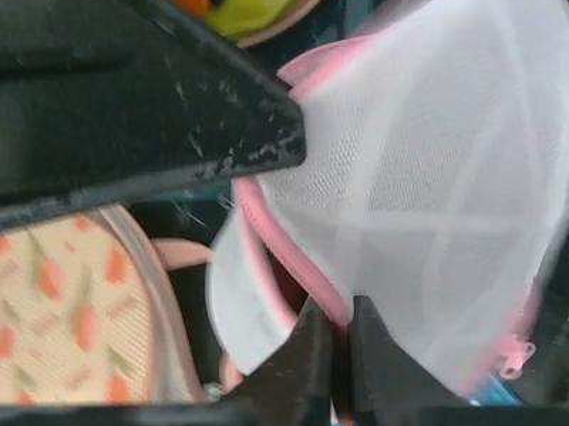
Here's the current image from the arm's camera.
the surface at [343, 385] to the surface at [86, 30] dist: 8.0 cm
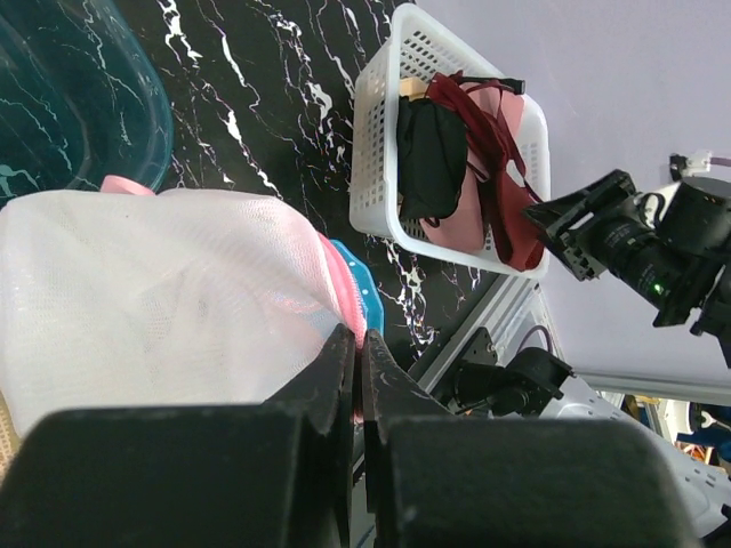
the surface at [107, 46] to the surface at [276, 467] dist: 43.2 cm
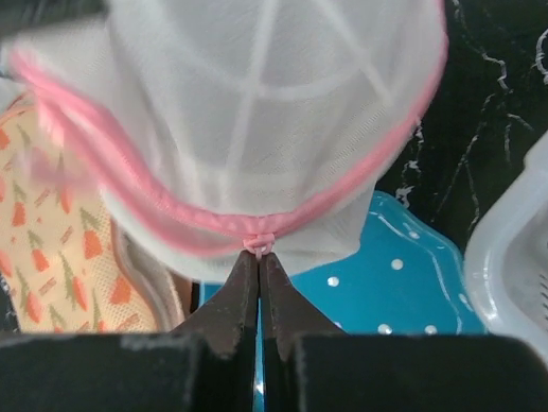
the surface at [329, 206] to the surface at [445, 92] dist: 17.6 cm
